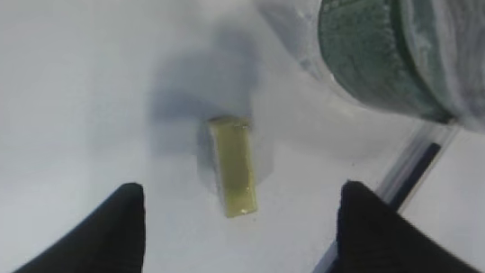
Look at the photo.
Using column numbers that increase to the right, is the column of the yellowish eraser at (235, 166) the bigger number compared with the bottle at (413, 22)?
no
For someone standing across from the camera and looking straight back at it, is the yellowish eraser at (235, 166) to the right or left of the slanted pen at (397, 185)?
right
Measuring in pixels up from the bottom edge of the photo, is the slanted pen at (397, 185) at a greater height than the bottle at (413, 22)?
no
If the slanted pen at (397, 185) switched sides relative to the gripper, would it end up on the camera's left?
yes
